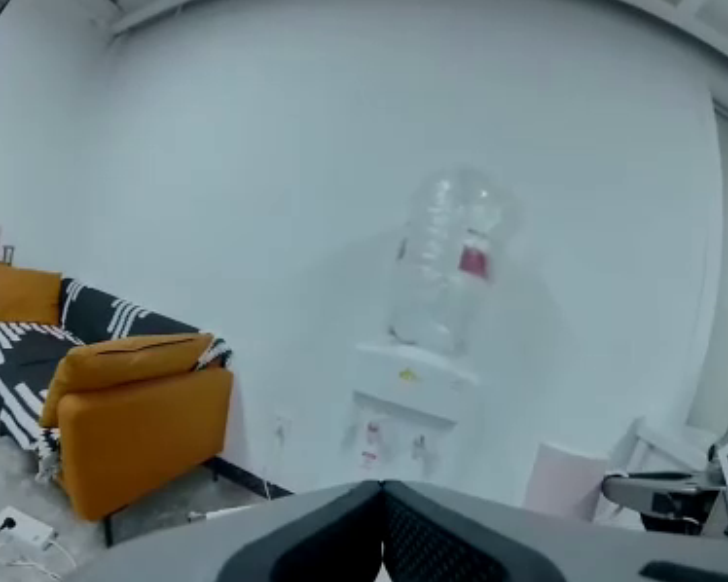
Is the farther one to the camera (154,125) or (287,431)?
(154,125)

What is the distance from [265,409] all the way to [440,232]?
0.944m

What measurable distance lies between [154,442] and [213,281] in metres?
0.695

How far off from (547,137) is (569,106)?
193 millimetres

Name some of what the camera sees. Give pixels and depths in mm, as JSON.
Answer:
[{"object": "orange sofa", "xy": [133, 407], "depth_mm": 691}]

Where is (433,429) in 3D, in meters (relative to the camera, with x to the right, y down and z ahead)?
(0.155, 0.308, 0.598)

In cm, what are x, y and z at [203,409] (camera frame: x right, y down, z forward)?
(-62.6, 43.9, 99.7)

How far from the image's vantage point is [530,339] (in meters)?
0.880

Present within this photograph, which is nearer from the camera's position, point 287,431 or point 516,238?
point 516,238

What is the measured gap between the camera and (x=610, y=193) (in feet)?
2.814

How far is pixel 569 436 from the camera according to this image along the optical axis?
0.803 m

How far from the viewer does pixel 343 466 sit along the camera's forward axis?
651 mm

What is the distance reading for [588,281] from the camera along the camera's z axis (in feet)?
2.790

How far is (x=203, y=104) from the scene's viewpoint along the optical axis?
1388 millimetres

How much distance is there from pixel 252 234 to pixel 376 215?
523mm

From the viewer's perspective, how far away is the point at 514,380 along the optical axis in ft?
2.879

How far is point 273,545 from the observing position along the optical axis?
0.056m

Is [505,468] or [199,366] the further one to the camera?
[199,366]
